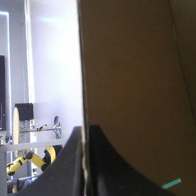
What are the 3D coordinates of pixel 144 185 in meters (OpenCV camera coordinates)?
(0.014, 0.026, 0.064)

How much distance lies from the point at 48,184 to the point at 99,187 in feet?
0.052

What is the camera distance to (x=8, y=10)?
379.8 cm

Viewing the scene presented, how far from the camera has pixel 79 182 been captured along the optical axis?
0.227 feet

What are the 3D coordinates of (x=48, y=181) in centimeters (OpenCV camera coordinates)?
(-1.6, 2.7, 6.7)

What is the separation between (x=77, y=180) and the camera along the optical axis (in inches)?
2.69

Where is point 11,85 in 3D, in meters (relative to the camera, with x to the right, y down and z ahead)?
(-1.606, -0.232, 3.689)

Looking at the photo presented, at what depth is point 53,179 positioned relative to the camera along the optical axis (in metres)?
0.069

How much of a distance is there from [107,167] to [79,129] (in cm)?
3.9

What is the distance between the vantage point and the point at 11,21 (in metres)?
3.821

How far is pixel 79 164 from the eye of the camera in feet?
0.261

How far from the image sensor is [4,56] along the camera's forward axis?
3664mm

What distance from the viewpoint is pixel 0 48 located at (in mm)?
3660

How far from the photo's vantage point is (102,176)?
7.0 centimetres
